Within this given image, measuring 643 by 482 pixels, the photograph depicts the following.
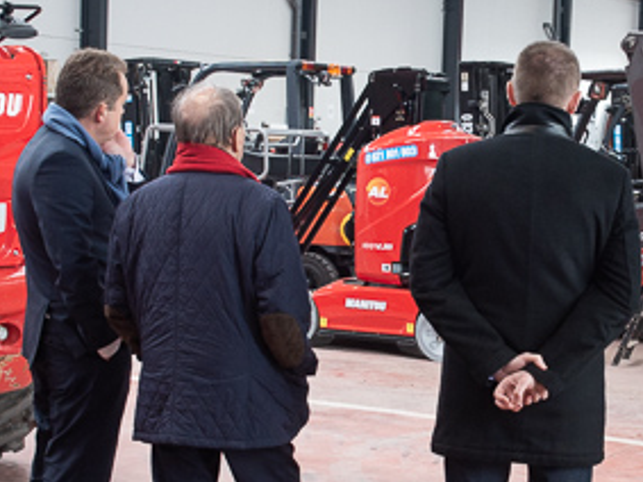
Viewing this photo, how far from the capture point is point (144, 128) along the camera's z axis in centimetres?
1444

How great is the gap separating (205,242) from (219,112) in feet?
1.23

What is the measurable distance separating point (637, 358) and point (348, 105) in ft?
14.3

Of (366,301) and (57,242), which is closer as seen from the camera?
(57,242)

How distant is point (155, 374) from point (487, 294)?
36.9 inches

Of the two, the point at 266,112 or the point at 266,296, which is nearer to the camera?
the point at 266,296

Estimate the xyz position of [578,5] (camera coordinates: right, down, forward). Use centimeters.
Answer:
(518, -475, 2735)

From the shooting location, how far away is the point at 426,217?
11.3 feet

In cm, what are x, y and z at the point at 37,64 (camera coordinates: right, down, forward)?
(-111, -69, 556)

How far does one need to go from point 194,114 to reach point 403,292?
654 centimetres

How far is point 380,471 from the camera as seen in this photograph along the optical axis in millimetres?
6306

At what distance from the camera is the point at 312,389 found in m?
8.53

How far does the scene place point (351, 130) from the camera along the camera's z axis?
1120 centimetres

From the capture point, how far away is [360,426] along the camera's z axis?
290 inches

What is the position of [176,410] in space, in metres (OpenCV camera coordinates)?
(-0.38, 0.45, 3.68)

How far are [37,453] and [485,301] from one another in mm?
1701

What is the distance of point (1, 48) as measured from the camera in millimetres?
5449

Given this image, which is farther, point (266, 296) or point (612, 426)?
point (612, 426)

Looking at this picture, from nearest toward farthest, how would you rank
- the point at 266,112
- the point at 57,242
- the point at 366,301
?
the point at 57,242 < the point at 366,301 < the point at 266,112

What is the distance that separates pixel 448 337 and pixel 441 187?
1.24 feet

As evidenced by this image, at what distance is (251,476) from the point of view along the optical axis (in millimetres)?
3758

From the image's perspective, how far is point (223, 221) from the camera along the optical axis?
145 inches

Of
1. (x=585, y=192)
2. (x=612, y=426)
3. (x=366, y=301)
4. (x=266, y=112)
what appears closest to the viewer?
(x=585, y=192)
